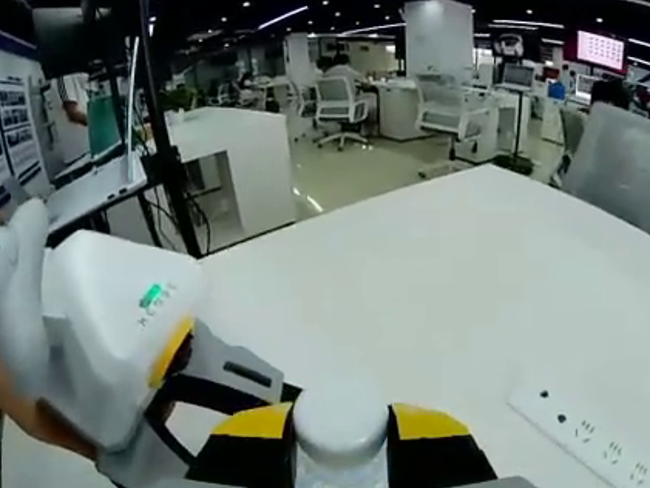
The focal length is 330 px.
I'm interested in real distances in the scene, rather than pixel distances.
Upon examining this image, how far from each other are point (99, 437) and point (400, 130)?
12.965 feet

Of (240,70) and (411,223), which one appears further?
(240,70)

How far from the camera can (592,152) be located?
0.68 meters

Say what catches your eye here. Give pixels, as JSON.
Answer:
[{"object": "white power strip", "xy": [609, 459]}]

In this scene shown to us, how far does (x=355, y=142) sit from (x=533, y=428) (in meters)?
3.90

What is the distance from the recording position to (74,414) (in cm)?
7.2

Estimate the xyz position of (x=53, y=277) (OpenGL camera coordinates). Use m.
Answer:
(-0.082, -0.009, -0.074)

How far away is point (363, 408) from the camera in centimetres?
9.9

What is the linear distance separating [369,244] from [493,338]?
254 millimetres

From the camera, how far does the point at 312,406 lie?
0.334 ft

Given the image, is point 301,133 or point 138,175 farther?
point 301,133

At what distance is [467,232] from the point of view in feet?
1.76

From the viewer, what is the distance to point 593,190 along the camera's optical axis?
0.68 meters

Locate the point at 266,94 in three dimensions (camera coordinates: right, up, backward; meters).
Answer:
(-0.929, 2.351, -4.736)

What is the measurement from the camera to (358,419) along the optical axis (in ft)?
0.31

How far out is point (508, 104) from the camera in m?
2.85

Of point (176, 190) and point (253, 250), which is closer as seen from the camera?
point (253, 250)

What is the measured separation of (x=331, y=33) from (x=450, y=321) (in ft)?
19.25
